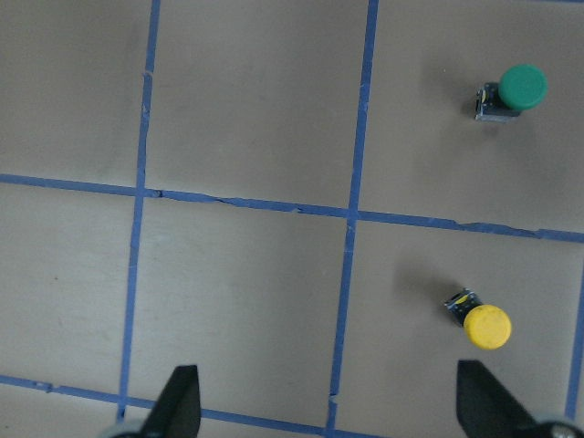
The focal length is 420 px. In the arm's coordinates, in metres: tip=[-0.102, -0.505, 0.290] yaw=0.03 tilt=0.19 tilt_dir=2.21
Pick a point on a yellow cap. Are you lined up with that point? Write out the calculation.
Yellow cap: pixel (487, 324)
Going straight down, the gripper lands at: (336, 283)
Offset right in the image ≈ 0.128 m
Offset up in the image ≈ -0.027 m
Image right, in the arm's axes = (cos(yaw), sin(yaw)) = (cos(0.03), sin(0.03)) = (1.000, 0.030)
Image up, in the arm's axes = (-sin(yaw), cos(yaw)) = (-0.030, 1.000)
Move = offset right × image right + offset up × image up = 0.128 × (1.000, 0.030) + (-0.027) × (-0.030, 1.000) = (0.129, -0.023) m
Target = tip + move = (-0.102, -0.505) + (0.129, -0.023) = (0.027, -0.528) m
Length of the move = √(0.129² + (-0.023)²) = 0.131 m
Lined up (within 0.02 m)? 0.131 ≥ 0.02, so no
